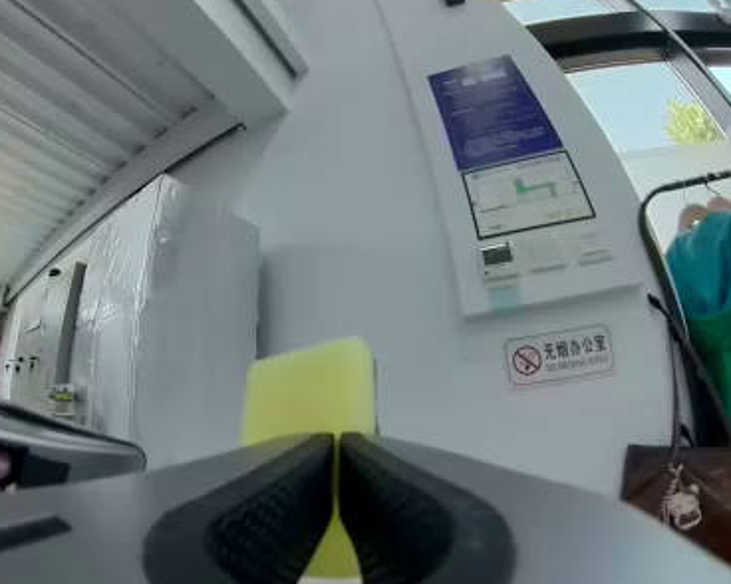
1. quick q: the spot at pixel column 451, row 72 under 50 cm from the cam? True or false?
false
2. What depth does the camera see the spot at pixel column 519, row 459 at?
From the lens, the spot at pixel column 519, row 459 is about 59.1 cm away.
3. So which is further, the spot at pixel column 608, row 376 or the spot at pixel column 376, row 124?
Given the spot at pixel column 608, row 376 and the spot at pixel column 376, row 124, the farther one from the lens is the spot at pixel column 376, row 124.
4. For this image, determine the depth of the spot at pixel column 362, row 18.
From the lens, the spot at pixel column 362, row 18 is about 131.3 cm away.
